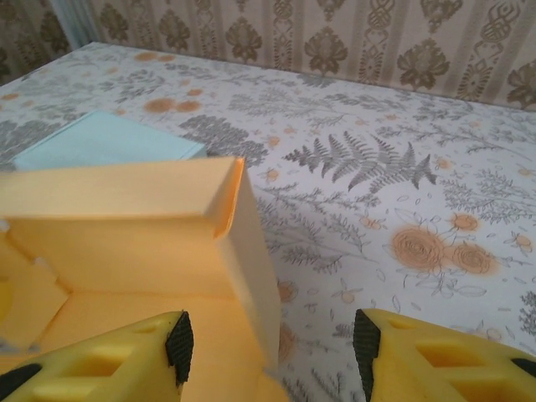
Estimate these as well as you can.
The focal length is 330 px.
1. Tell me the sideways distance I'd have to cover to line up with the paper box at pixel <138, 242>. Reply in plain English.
Best guess: 6.6 cm left.
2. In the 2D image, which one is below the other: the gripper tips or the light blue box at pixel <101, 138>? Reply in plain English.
The gripper tips appear below the light blue box at pixel <101, 138> in the 2D image.
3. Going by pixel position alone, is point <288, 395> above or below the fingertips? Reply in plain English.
Point <288, 395> appears below the fingertips in the camera image.
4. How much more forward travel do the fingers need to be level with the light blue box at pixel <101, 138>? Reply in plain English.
24.9 cm in the pointing direction.
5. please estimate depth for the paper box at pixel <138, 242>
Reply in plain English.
Estimated at 16.1 cm.
